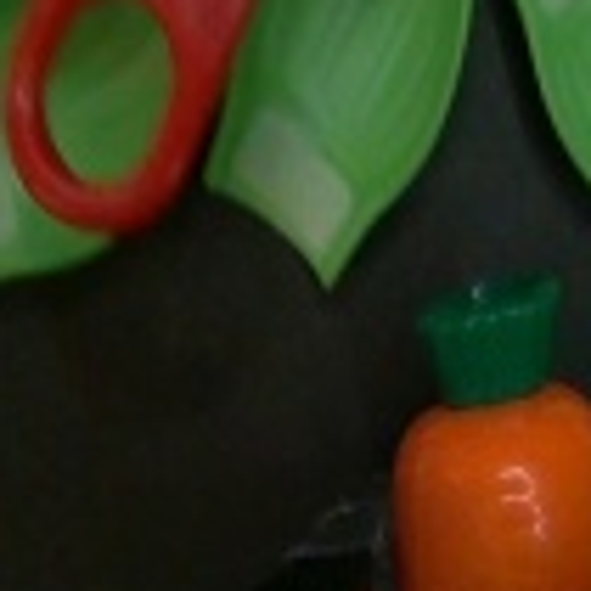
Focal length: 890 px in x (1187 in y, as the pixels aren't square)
What depth does the camera see the surface at (272,509) at? 0.163m
camera to the surface at (424,199) distance pls 0.159m
Give me the range from the camera to the surface at (98,109). 0.138m
